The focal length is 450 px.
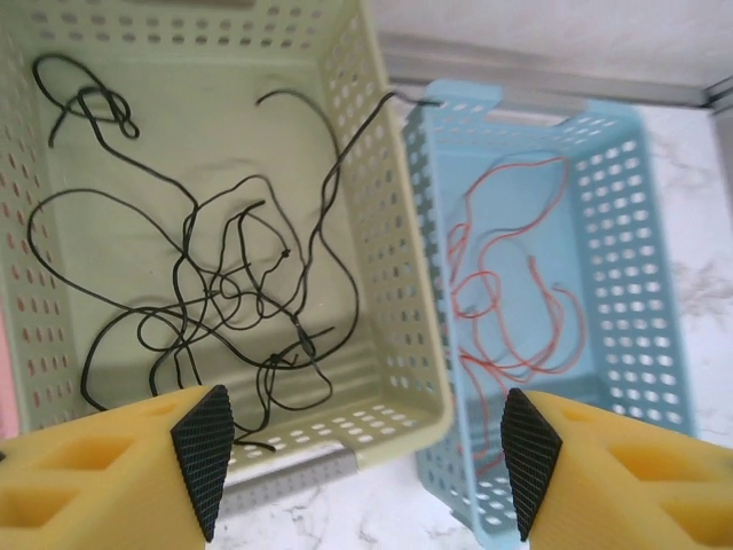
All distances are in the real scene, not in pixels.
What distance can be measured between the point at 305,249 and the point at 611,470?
27.6 cm

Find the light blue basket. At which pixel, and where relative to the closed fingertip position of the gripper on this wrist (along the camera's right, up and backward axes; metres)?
[641, 264], offset (0.229, 0.038, -0.271)

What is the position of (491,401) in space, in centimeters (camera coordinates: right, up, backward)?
(10.5, -10.5, -36.6)

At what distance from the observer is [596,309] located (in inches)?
15.98

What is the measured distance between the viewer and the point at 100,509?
0.176 ft

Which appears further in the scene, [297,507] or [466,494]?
[297,507]

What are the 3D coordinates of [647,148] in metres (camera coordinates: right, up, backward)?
(0.230, 0.102, -0.359)

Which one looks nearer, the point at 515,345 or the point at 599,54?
the point at 515,345

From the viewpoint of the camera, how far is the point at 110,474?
60 mm

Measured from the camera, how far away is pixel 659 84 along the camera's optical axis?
0.520 m

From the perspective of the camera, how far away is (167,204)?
0.966 ft

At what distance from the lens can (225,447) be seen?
92 millimetres

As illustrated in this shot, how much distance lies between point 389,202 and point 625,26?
30.9 centimetres

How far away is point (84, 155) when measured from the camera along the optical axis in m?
0.280

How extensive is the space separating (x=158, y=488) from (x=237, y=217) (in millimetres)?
261

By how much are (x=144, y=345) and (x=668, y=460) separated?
0.917 feet

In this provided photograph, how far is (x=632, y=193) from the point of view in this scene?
37.1 centimetres

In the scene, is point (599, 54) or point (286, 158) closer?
point (286, 158)

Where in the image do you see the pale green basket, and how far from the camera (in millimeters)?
(384, 229), 299 millimeters
